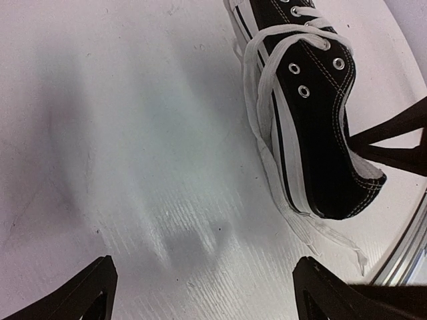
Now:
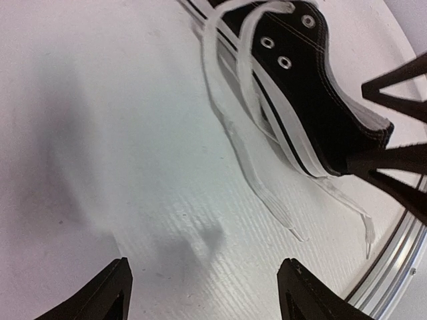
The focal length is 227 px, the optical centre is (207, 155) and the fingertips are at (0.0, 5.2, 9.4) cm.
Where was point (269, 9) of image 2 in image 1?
[305, 39]
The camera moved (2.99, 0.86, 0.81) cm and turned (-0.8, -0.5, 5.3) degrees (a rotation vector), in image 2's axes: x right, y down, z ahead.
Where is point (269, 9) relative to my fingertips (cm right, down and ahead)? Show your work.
Same point in image 1: (305, 39)
Lens distortion: too large to triangulate
Depth by eye ≈ 12.4 cm
Right of the camera ≈ 4.1 cm
Down from the camera ≈ -9.6 cm
Offset = (right, down, depth) - fingertips = (4.1, -9.6, 12.4) - (0.0, 5.2, 9.4) = (4.1, -14.8, 3.0) cm
Is that point where the fingertips would close? no
